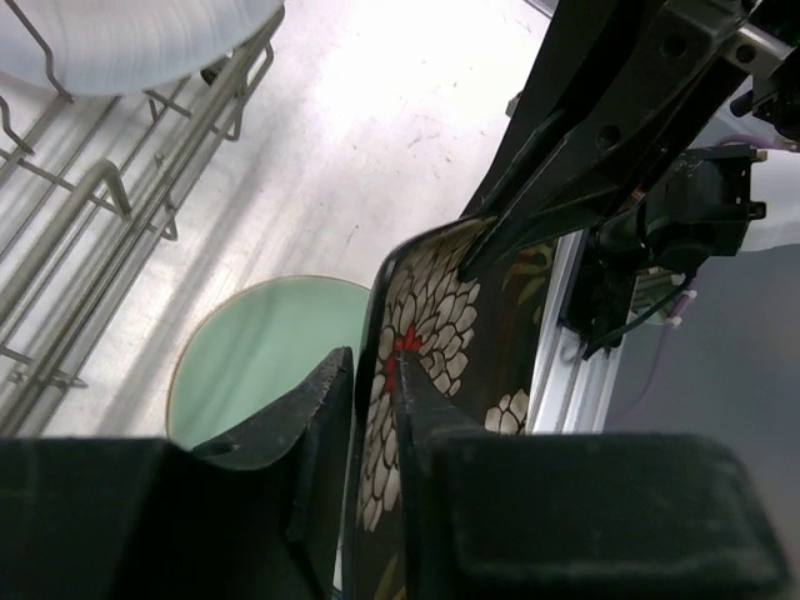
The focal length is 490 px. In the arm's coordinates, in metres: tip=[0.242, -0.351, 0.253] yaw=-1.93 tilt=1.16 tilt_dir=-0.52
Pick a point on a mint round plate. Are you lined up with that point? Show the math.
Mint round plate: at (259, 344)
Going straight down, the gripper lands at: (372, 360)
Error right in the image ≈ -0.015 m
Error up in the image ≈ 0.039 m
Image right, in the arm's axes = (cos(yaw), sin(yaw)) = (cos(-1.93), sin(-1.93)) = (-0.352, -0.936)
Image up, in the arm's axes = (-sin(yaw), cos(yaw)) = (0.936, -0.352)
Move = error right · image right + error up · image up = -0.015 · (-0.352, -0.936) + 0.039 · (0.936, -0.352) = (0.042, 0.000) m
Target = tip + move = (0.242, -0.351) + (0.042, 0.000) = (0.284, -0.351) m
Length of the move = √(0.042² + 0.000²) = 0.042 m
Lined up (within 0.02 m)? 0.042 ≥ 0.02, so no
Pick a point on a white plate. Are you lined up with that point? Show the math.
White plate: at (115, 46)
Going straight down, the gripper lands at: (372, 360)
Error right in the image ≈ -0.117 m
Error up in the image ≈ 0.194 m
Image right, in the arm's axes = (cos(yaw), sin(yaw)) = (cos(-1.93), sin(-1.93)) = (-0.352, -0.936)
Image up, in the arm's axes = (-sin(yaw), cos(yaw)) = (0.936, -0.352)
Move = error right · image right + error up · image up = -0.117 · (-0.352, -0.936) + 0.194 · (0.936, -0.352) = (0.223, 0.041) m
Target = tip + move = (0.242, -0.351) + (0.223, 0.041) = (0.465, -0.310) m
Length of the move = √(0.223² + 0.041²) = 0.227 m
Lined up (within 0.02 m)? 0.227 ≥ 0.02, so no
